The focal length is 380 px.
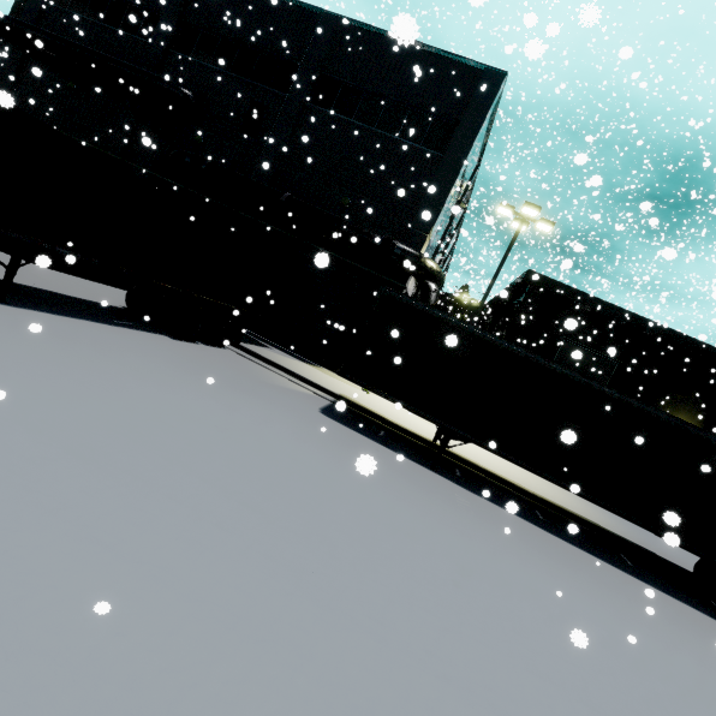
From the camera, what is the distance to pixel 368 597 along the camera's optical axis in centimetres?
430

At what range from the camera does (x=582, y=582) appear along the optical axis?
7767 millimetres

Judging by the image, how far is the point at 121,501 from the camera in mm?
3985

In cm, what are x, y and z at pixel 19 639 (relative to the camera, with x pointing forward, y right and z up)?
(242, -212, -177)

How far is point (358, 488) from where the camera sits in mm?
7120

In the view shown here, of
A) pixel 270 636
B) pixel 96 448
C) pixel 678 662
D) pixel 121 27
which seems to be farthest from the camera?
pixel 121 27

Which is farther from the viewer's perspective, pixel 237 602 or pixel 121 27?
pixel 121 27

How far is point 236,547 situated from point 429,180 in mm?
17030

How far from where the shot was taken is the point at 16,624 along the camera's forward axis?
8.19 feet

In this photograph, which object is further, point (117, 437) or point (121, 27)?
point (121, 27)

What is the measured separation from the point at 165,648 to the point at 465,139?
753 inches

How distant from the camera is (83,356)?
716cm

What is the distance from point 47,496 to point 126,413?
234cm

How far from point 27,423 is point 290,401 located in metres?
6.49

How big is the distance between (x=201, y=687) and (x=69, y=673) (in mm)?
817

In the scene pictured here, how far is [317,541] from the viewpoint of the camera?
4914mm

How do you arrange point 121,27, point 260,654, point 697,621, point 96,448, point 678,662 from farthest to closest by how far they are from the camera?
point 121,27, point 697,621, point 678,662, point 96,448, point 260,654

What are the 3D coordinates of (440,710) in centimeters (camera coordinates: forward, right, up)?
(334, 71, -305)

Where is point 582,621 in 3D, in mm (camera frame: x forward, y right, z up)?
(6137, 3556, -4188)

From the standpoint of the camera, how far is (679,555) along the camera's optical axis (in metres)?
13.6

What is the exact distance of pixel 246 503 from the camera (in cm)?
498

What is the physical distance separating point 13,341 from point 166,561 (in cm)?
537

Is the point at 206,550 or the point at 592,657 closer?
the point at 206,550
